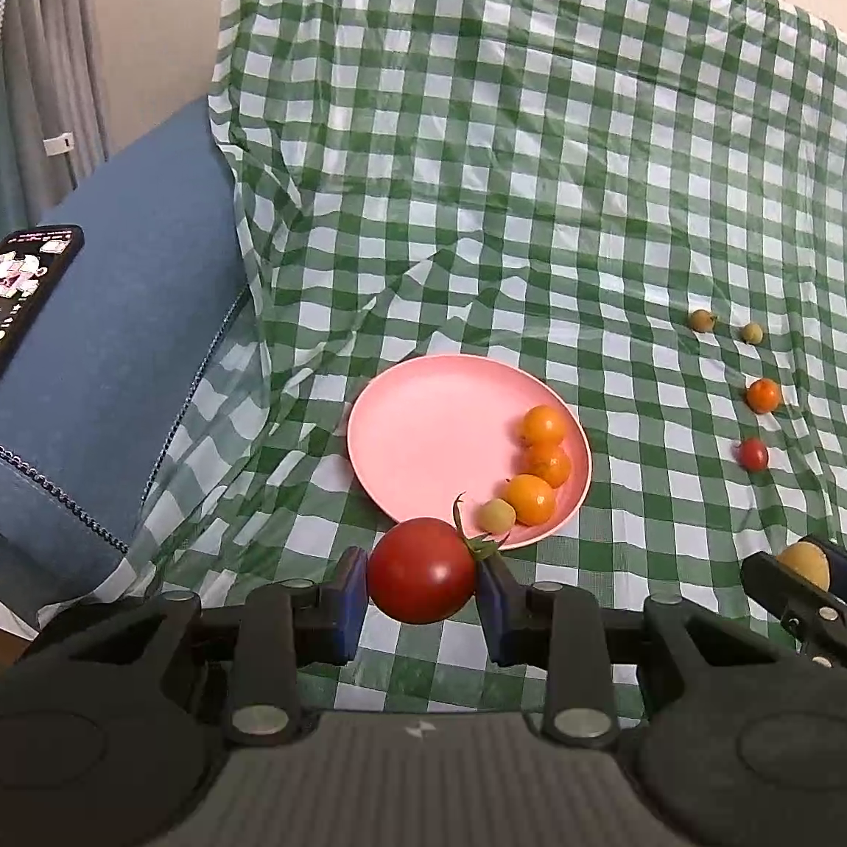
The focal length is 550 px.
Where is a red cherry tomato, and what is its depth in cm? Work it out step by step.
Position in the image: (420, 575)
Edges: (420, 518), (420, 623)
Size in the image = 623 - 518 = 105 px
True size: about 2.8 cm
Distance = focal length * true size / size in the image = 550 * 2.8 / 105 = 14.7 cm
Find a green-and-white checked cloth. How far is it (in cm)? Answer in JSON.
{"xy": [514, 150], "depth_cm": 62.3}
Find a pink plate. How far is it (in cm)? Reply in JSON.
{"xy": [432, 426], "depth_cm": 46.2}
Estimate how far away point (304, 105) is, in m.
0.562
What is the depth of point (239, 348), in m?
0.471
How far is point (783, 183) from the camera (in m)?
0.604
